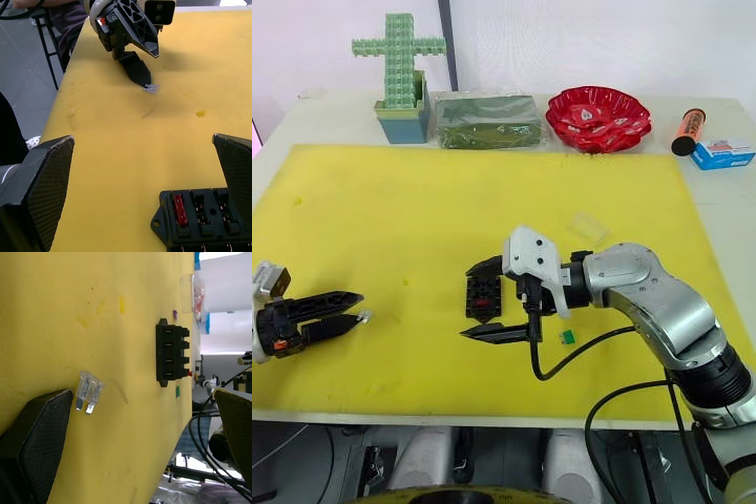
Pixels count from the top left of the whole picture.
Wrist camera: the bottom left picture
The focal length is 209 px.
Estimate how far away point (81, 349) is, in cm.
10.3
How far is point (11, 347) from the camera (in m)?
0.069
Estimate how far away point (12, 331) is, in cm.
6.9
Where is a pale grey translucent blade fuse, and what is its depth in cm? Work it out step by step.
Pixel: (88, 391)
Edge pixels: (80, 410), (93, 375)
Size in the image = √((93 - 80)² + (410 - 375)²) = 37 px
Actual size ≈ 2.0 cm
Distance from the camera = focal length × actual size / size in the image = 209 × 2.0 / 37 = 11.3 cm
